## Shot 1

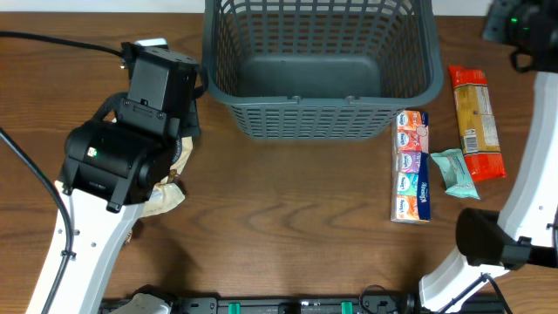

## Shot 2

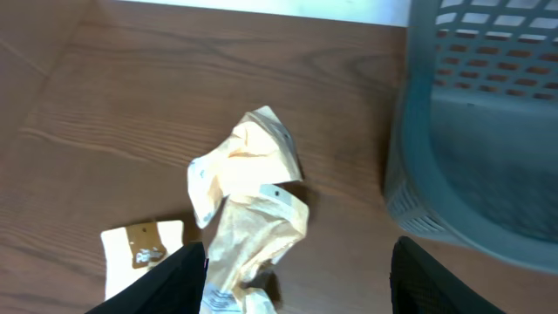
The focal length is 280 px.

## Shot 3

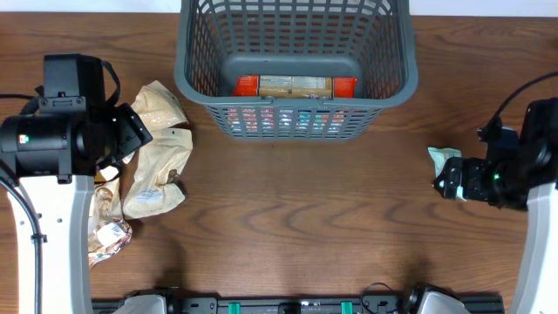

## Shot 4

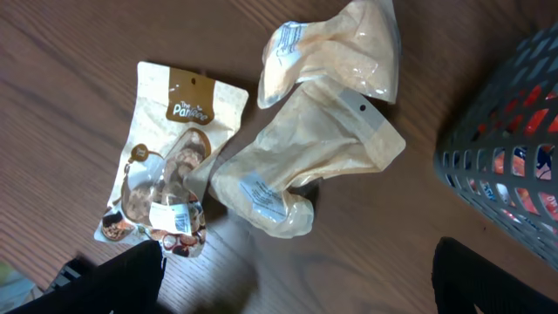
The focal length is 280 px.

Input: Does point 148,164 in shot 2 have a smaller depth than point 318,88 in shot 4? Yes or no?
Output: no
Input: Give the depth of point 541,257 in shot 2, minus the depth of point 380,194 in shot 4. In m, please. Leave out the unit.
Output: -0.232
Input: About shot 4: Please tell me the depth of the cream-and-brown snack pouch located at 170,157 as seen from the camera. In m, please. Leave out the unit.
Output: 0.342
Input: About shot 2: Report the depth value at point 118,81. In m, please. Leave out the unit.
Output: 0.559
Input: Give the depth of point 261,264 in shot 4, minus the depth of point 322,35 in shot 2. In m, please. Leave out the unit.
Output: -0.171
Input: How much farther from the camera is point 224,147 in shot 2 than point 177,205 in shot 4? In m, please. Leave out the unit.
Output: 0.099
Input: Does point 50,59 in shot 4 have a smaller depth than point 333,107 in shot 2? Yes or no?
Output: yes
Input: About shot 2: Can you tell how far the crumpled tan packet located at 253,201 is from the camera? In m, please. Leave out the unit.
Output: 0.433
